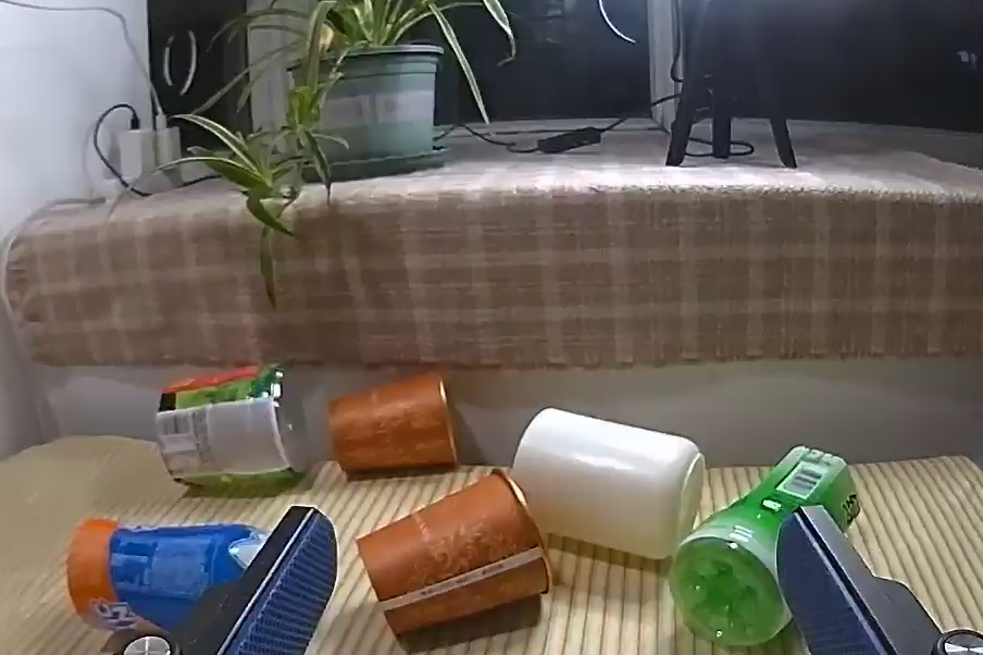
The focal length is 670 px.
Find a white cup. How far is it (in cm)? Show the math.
Location: (597, 482)
Endpoints: (593, 543), (619, 424)
Span in pixels = sqrt((619 - 593)**2 + (543 - 424)**2) = 122 px
Physical span ~ 6.8 cm
Depth = focal length * physical span / span in pixels = 670 * 6.8 / 122 = 37.3 cm
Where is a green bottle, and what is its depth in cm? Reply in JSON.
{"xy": [730, 600], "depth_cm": 28.6}
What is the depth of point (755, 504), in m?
0.311
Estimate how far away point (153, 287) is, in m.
0.487
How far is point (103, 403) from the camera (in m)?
0.532
